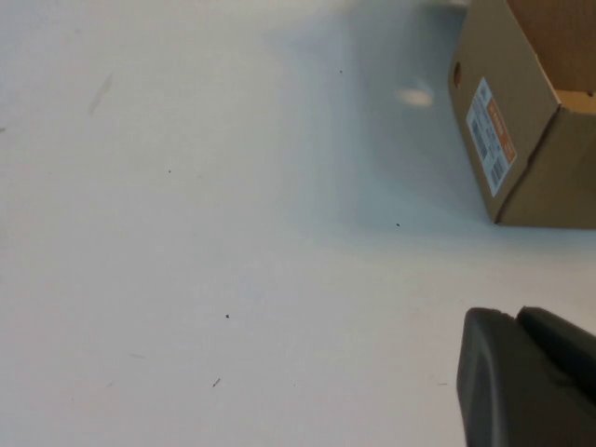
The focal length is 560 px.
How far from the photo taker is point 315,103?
57.6 cm

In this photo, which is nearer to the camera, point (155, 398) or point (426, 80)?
point (155, 398)

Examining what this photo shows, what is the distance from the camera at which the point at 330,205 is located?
48.9 cm

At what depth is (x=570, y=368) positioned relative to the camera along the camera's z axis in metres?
0.089

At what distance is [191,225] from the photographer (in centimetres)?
46.0

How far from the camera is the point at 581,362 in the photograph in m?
0.088

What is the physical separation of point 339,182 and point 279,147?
68 millimetres

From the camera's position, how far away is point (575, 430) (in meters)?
0.068

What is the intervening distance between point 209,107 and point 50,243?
0.206m

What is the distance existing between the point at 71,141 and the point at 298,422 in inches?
12.63

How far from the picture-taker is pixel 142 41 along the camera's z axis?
614 millimetres

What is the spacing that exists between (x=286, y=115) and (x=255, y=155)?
0.066 meters

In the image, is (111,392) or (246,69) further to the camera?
(246,69)

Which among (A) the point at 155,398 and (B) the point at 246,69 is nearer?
(A) the point at 155,398

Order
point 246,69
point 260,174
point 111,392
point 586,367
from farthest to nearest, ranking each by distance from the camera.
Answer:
point 246,69 → point 260,174 → point 111,392 → point 586,367

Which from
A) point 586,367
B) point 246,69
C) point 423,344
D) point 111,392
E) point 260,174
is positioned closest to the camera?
point 586,367

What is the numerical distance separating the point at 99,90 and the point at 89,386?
0.309 m

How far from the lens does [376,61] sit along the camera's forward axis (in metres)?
0.633

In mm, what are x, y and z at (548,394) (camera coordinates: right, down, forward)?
(34, 21, 77)

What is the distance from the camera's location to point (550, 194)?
459 mm

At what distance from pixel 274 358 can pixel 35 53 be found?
0.417 m

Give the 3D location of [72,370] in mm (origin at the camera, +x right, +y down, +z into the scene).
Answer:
(-146, 88, 374)

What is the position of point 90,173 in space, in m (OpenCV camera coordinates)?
(-0.174, -0.053, 0.486)
